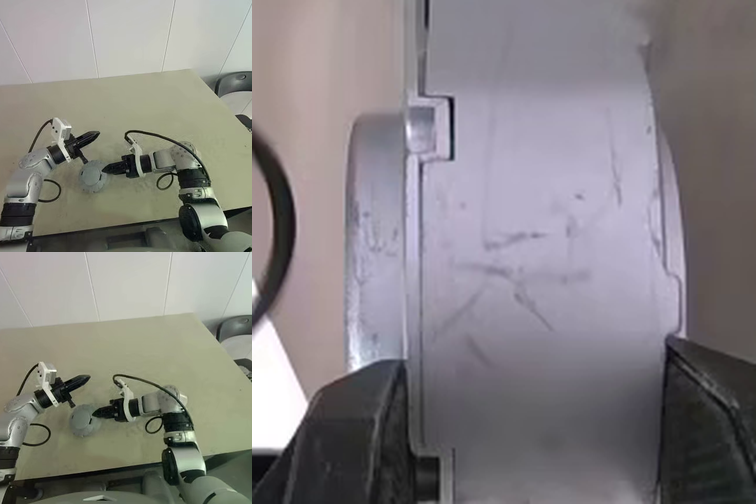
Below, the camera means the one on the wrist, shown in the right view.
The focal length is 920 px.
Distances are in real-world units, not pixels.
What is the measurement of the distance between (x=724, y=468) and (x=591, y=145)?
3.8 centimetres

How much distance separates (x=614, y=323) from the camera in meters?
0.092

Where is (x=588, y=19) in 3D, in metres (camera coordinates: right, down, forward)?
(0.010, -0.027, 0.111)

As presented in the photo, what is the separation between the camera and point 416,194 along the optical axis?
3.72 inches

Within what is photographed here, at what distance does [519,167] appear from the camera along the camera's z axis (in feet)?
0.317

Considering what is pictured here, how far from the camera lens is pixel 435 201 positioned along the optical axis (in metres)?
0.094

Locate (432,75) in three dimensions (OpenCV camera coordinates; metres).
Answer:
(-0.008, -0.019, 0.103)

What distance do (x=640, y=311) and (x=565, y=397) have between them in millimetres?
11

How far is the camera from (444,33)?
0.106 m

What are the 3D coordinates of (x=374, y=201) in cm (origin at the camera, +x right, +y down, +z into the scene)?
(-1.5, -0.6, 10.4)

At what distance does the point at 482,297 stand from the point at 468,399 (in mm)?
10

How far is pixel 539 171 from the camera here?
0.096 meters

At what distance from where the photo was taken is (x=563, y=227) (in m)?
0.094

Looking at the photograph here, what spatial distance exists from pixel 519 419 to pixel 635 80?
1.59 inches

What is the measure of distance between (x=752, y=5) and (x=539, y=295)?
7.1cm

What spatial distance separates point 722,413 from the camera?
0.078 meters

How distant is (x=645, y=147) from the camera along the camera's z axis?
99 millimetres
